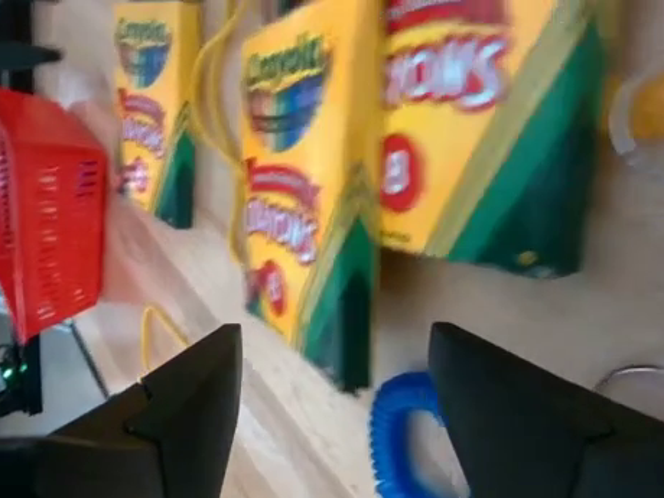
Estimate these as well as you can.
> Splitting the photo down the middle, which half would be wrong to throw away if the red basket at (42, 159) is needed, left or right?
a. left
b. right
a
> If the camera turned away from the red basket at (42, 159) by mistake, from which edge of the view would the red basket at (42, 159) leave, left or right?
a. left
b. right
a
